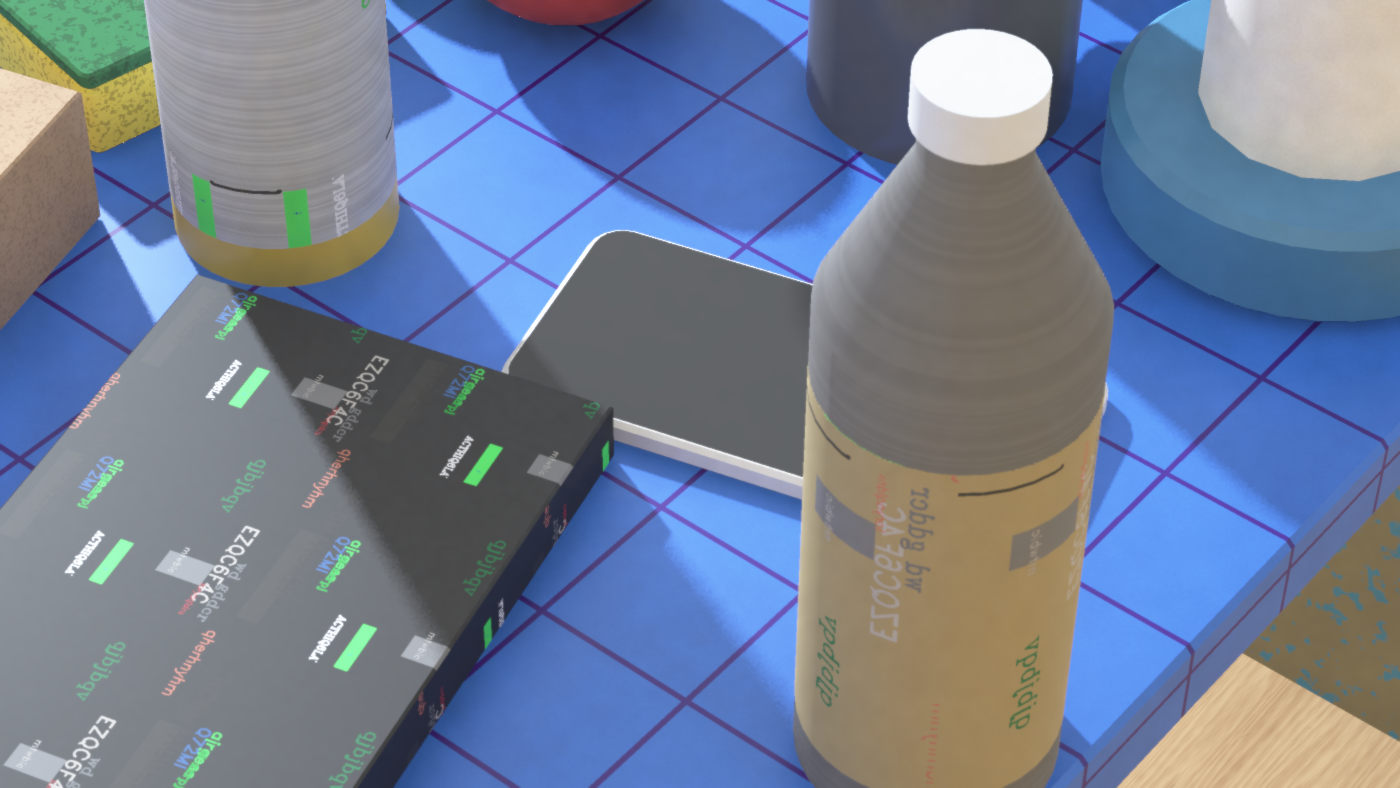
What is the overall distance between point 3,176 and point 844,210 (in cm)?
25.0

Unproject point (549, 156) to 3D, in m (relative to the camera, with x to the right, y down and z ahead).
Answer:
(-0.046, -0.073, 1.020)

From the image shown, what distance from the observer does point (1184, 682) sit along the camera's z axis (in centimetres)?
88.3

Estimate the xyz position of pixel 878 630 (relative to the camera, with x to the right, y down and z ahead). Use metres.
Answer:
(0.042, 0.056, 0.782)

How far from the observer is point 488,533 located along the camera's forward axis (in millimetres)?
876

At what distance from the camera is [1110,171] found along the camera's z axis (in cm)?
99.4

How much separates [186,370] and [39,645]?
0.11m

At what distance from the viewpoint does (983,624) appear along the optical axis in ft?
2.54

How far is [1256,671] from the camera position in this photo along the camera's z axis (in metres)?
2.08

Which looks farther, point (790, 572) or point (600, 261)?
point (600, 261)

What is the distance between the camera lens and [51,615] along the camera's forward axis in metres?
0.85

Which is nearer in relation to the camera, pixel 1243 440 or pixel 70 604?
pixel 70 604

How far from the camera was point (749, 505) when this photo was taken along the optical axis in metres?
0.91

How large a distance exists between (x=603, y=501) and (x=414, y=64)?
204mm

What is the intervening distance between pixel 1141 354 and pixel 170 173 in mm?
288

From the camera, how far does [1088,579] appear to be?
893 mm

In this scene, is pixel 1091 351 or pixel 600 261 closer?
pixel 1091 351
